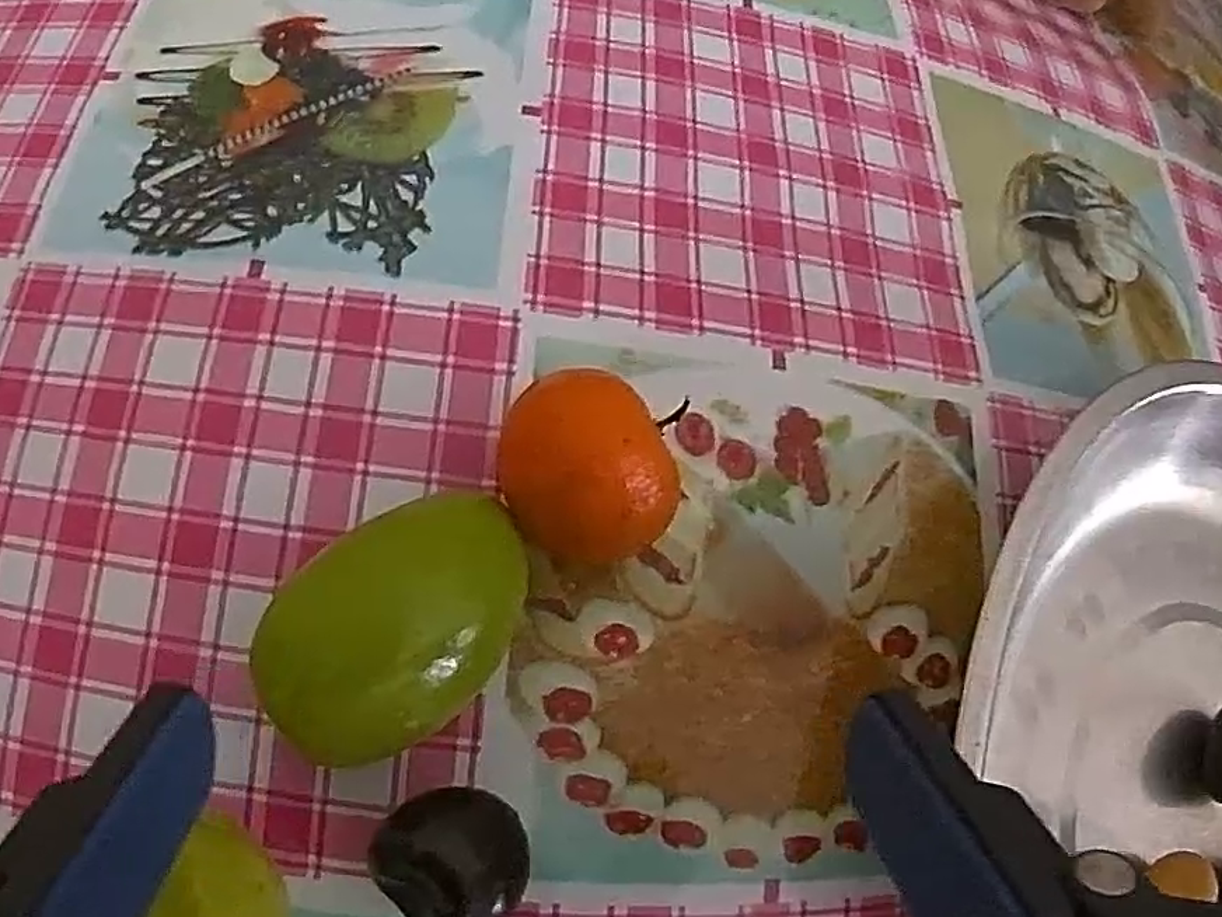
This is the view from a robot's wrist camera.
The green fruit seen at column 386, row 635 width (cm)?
3.4 cm

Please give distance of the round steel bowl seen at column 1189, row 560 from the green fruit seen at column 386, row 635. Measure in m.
0.222 m

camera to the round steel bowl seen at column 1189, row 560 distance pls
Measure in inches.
7.6 in

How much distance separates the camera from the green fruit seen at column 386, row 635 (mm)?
131 mm

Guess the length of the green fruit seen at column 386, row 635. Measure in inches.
2.0 in

